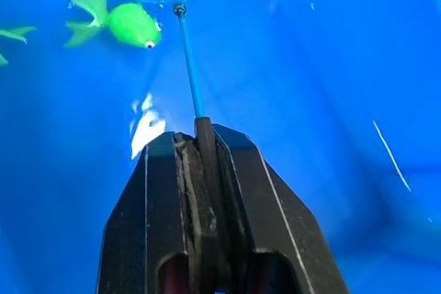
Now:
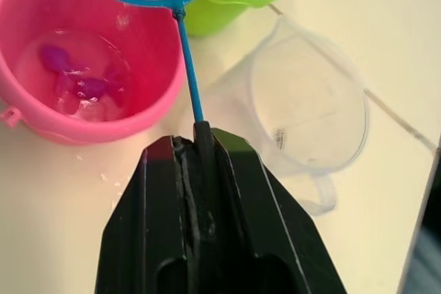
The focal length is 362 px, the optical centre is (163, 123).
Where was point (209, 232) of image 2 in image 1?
on the gripper
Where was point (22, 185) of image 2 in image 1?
out of view
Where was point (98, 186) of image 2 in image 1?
out of view
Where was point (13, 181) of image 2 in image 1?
out of view
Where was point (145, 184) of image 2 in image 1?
on the gripper
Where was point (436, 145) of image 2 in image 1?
out of view
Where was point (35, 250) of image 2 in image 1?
out of view
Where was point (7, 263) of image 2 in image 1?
out of view
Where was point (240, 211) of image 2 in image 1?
on the gripper
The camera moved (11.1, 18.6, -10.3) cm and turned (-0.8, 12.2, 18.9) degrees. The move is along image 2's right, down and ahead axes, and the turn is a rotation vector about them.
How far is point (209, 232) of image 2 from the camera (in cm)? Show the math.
Same point in image 1: it moves with the camera, so can't triangulate
Depth ≈ 6.4 cm
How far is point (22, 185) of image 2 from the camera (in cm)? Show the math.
Same point in image 1: out of view, so can't triangulate
Depth ≈ 24.3 cm
